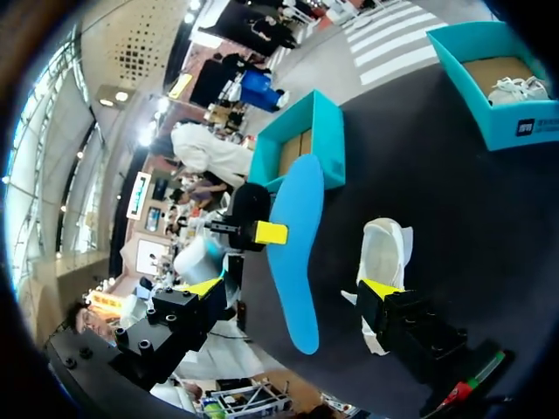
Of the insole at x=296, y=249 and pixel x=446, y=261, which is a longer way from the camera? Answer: pixel x=446, y=261
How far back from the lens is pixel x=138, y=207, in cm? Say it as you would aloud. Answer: four hundred eighty-two centimetres
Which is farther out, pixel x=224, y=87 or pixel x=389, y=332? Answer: pixel x=224, y=87
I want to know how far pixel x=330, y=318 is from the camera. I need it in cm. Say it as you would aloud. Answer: forty-four centimetres
